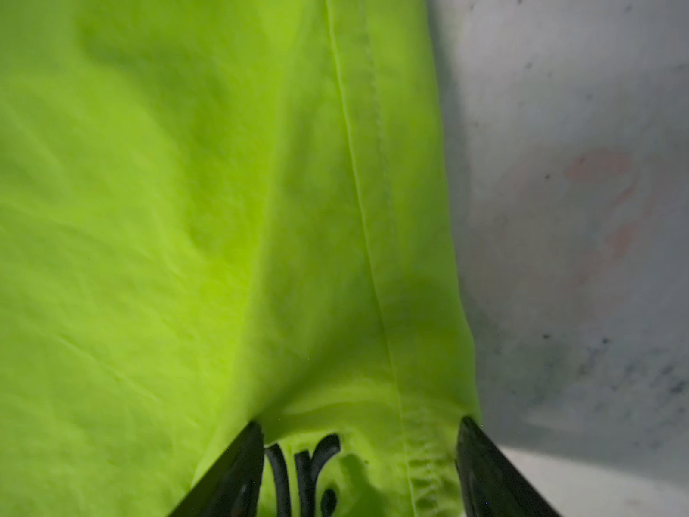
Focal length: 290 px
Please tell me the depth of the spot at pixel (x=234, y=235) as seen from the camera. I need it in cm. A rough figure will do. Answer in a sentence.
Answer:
The depth at the spot at pixel (x=234, y=235) is 9 cm.
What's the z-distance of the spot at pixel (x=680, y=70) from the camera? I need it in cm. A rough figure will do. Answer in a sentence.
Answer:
The distance between the lens and the spot at pixel (x=680, y=70) is 6 cm.
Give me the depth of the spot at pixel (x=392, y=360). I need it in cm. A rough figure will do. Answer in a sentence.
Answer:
Measured from the camera, the spot at pixel (x=392, y=360) is 9 cm away.
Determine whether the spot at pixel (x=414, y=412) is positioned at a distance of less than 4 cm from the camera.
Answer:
no
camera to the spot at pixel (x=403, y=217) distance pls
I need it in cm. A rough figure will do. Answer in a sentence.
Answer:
The camera sees the spot at pixel (x=403, y=217) at a depth of 8 cm.
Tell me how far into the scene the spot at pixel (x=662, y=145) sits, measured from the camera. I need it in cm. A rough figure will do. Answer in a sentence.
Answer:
The estimated depth of the spot at pixel (x=662, y=145) from the camera is 6 cm.
